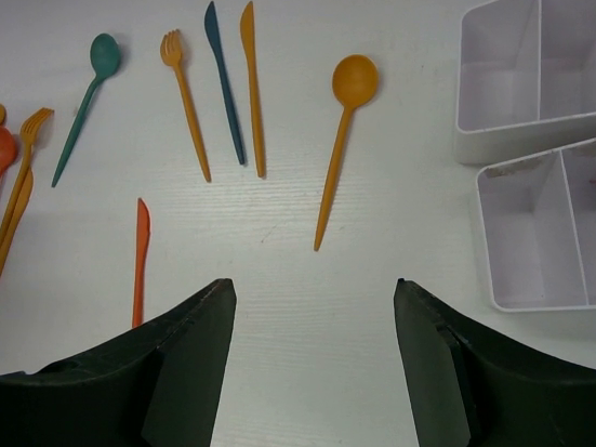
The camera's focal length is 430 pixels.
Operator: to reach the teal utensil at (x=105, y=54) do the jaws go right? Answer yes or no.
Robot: No.
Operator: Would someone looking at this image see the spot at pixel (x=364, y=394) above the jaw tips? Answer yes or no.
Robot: No.
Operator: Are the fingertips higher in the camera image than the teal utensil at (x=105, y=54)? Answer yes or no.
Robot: No.
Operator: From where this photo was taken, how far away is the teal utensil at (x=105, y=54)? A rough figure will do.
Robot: 45 centimetres.
